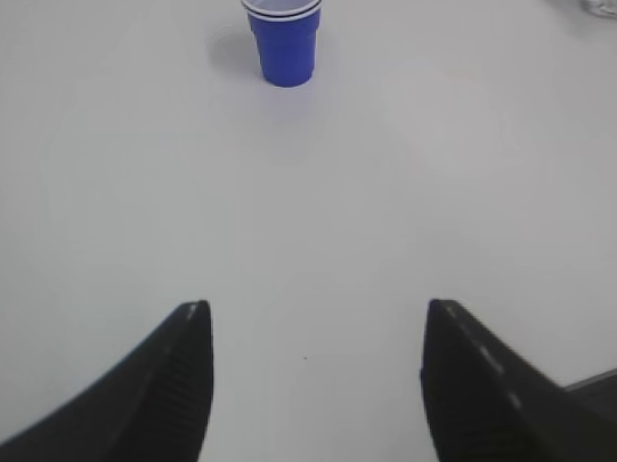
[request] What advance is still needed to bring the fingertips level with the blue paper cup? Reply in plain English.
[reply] About 15.1 inches along the axis.
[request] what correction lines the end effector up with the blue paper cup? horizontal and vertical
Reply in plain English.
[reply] Adjust 1.0 inches to the left and 1.4 inches up.
